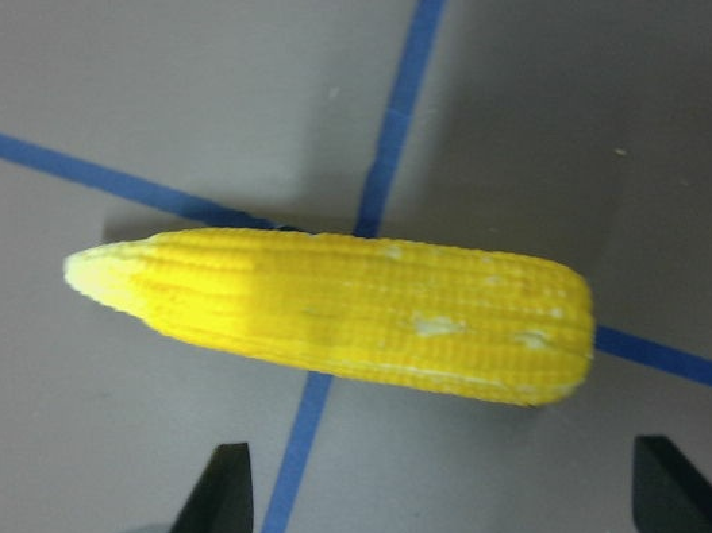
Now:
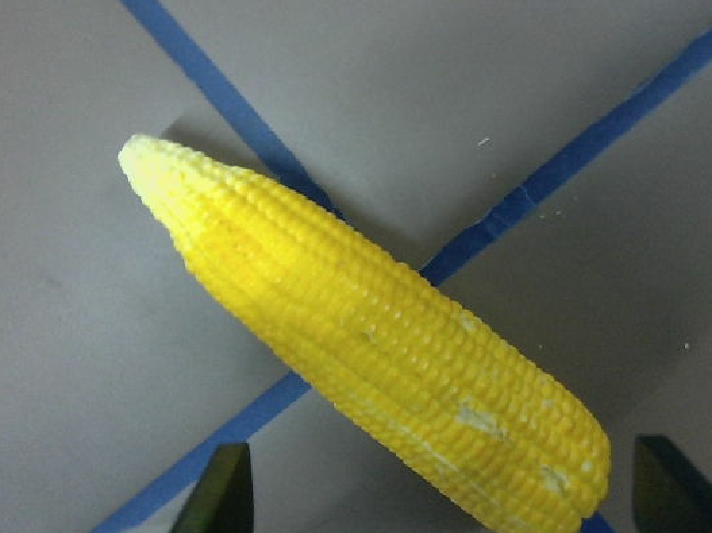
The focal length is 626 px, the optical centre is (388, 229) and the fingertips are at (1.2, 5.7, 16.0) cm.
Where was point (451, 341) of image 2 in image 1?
[381, 275]
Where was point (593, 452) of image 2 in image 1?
[560, 296]
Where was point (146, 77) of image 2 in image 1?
[63, 206]
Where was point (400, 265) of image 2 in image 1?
[316, 236]
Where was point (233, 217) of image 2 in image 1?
[159, 279]
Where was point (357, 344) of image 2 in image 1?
[303, 321]
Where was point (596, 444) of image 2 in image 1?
[561, 288]
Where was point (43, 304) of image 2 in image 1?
[107, 414]
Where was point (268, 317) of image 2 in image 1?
[231, 338]
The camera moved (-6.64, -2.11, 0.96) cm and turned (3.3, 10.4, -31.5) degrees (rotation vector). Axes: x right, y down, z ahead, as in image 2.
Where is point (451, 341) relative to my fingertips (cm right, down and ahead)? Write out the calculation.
In image 1: (381, 275)
Lens distortion: small
Corrected for the turn = (381, 275) rotated by (-3.3, -10.4, 31.5) degrees = (237, 269)
Parallax in x = 237 − 451 = -214 px
Pixels from centre = 237 − 388 = -151 px
Depth = (focal length × move right − pixels from centre × move ahead) / parallax = (626 × (-6.64) − (-151) × 0.96) / (-214) = (-4156.64 − (-144.96)) / (-214) = -4011.68 / (-214) = 18.7 cm
Right of the camera = (x − centre x) × depth / focal length = (451 − 388) × 18.7 / 626 = 1.9 cm
Down from the camera = (y − centre y) × depth / focal length = (341 − 229) × 18.7 / 626 = 3.3 cm
Offset = (right, down, depth) − fingertips = (1.9, 3.3, 18.7) − (1.2, 5.7, 16.0) = (0.7, -2.4, 2.7) cm
Between the fingers? no
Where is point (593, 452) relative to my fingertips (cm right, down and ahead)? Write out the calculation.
In image 1: (560, 296)
Lens distortion: small
Corrected for the turn = (560, 296) rotated by (-3.3, -10.4, 31.5) degrees = (381, 378)
Parallax in x = 381 − 593 = -212 px
Pixels from centre = 381 − 388 = -7 px
Depth = (focal length × move right − pixels from centre × move ahead) / parallax = (626 × (-6.64) − (-7) × 0.96) / (-212) = (-4156.64 − (-6.72)) / (-212) = -4149.92 / (-212) = 19.6 cm
Right of the camera = (x − centre x) × depth / focal length = (593 − 388) × 19.6 / 626 = 6.4 cm
Down from the camera = (y − centre y) × depth / focal length = (452 − 229) × 19.6 / 626 = 7.0 cm
Offset = (right, down, depth) − fingertips = (6.4, 7.0, 19.6) − (1.2, 5.7, 16.0) = (5.2, 1.3, 3.6) cm
Between the fingers? no
